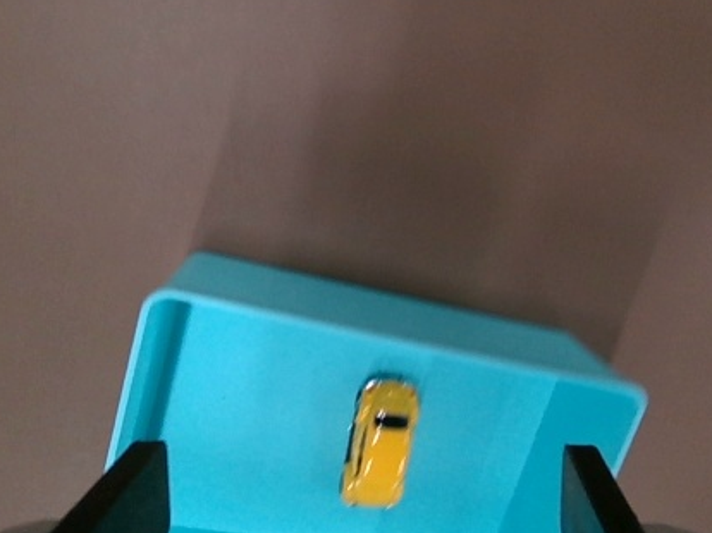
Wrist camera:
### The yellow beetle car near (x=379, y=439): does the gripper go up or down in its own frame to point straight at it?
It's down.

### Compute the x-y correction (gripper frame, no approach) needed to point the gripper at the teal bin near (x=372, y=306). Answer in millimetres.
Move the gripper 14 millimetres left and 27 millimetres down.

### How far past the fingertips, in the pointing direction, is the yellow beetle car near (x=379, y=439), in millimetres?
Roughly 298 millimetres ahead of the tips.

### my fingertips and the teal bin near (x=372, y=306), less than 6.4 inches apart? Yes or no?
no

